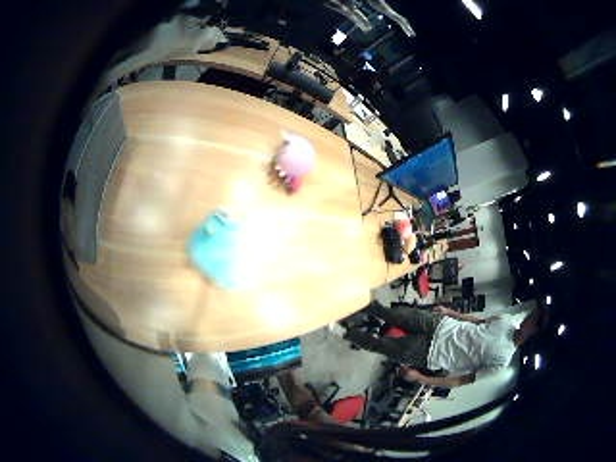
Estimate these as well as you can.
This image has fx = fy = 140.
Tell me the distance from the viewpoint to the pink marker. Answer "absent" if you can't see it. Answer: absent
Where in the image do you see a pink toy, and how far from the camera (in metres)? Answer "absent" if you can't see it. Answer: x=293, y=160, 0.343 m
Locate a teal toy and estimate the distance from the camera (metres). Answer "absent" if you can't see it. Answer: x=212, y=247, 0.185 m
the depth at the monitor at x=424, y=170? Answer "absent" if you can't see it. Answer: It's 0.608 m away.
